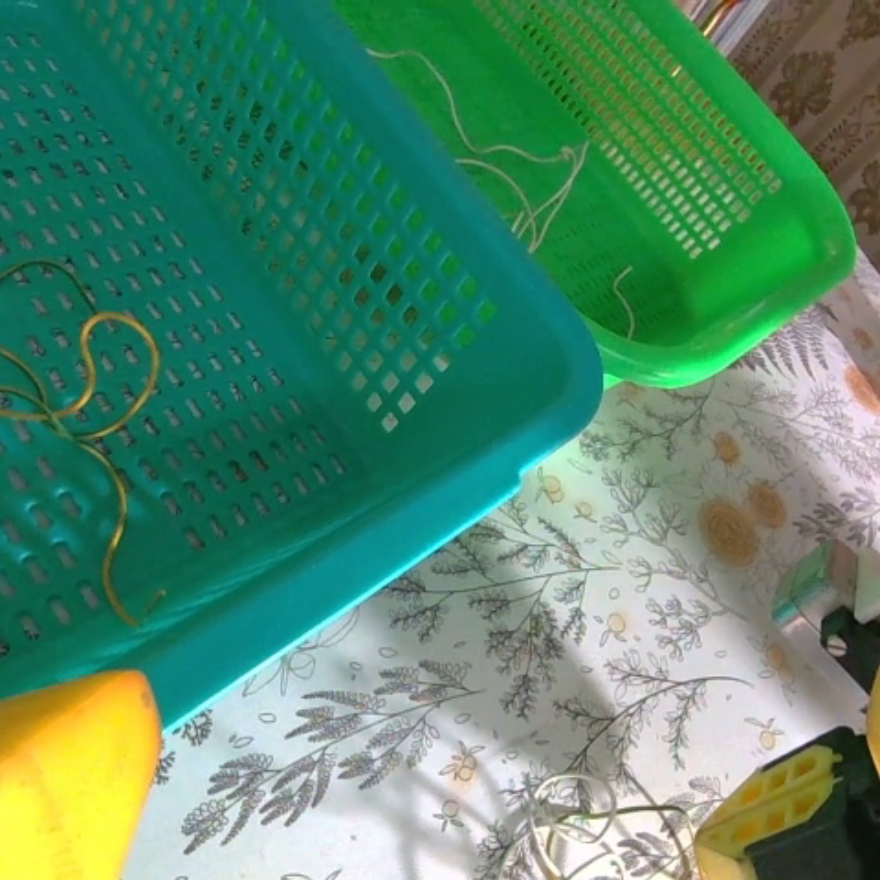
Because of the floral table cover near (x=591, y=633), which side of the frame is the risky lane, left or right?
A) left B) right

B)

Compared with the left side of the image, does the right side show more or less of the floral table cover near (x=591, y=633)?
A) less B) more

B)

